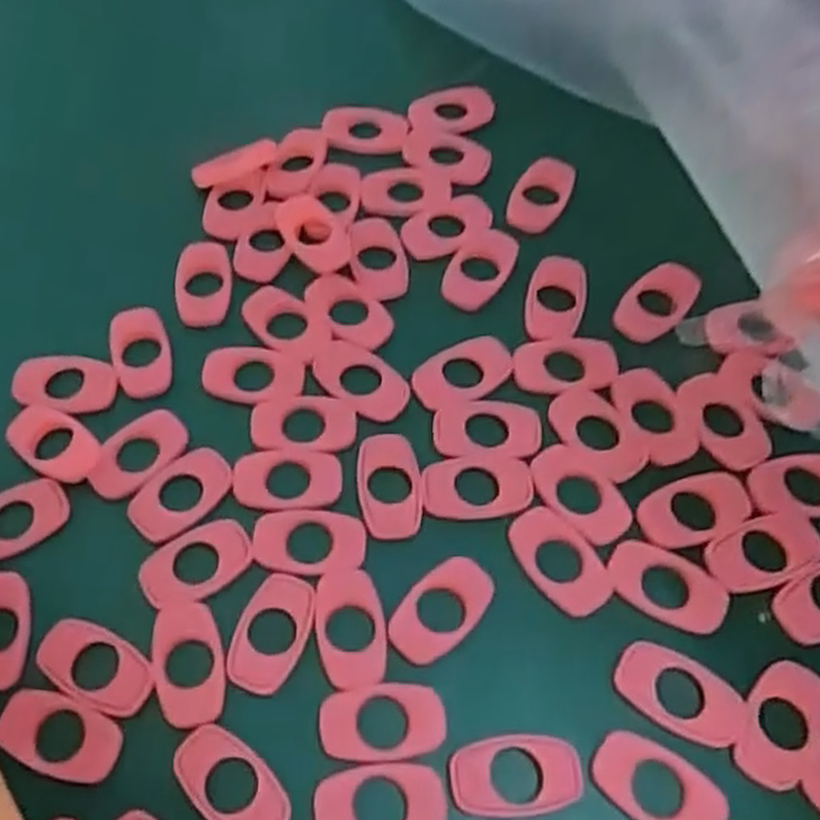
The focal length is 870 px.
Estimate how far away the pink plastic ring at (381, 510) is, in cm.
25.5
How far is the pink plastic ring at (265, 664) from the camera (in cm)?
23.6
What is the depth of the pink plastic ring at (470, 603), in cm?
23.7
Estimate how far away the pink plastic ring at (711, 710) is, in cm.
22.5
